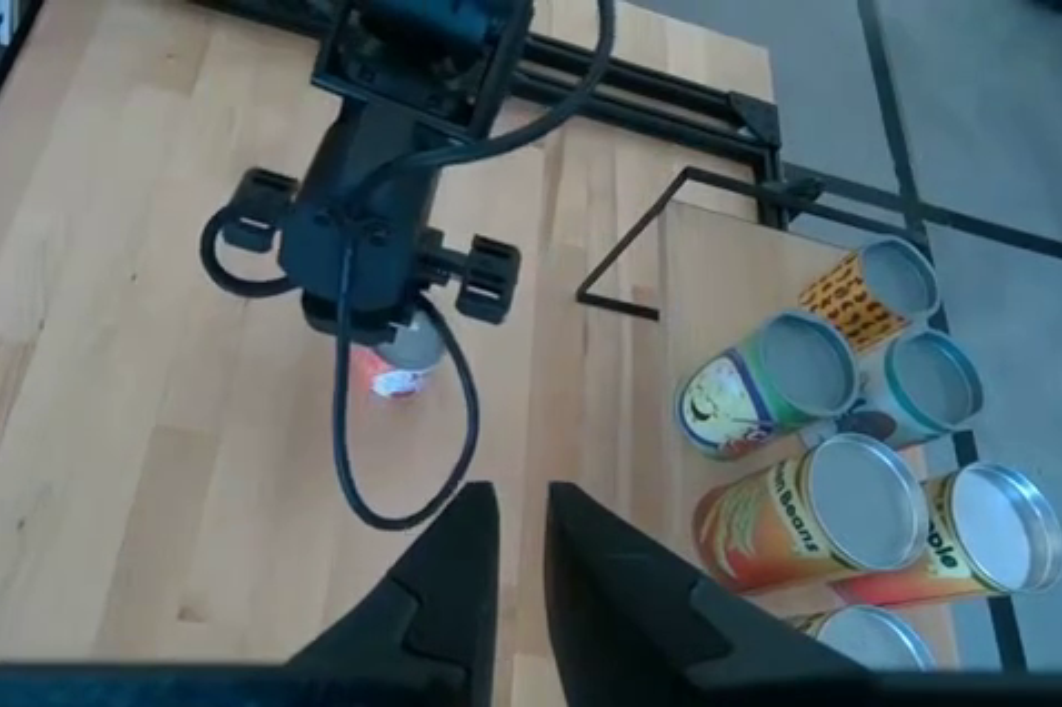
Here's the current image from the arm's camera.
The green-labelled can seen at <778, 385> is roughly 5.6 centimetres across.
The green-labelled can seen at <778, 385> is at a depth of 38.3 centimetres.
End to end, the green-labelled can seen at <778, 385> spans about 10.2 centimetres.
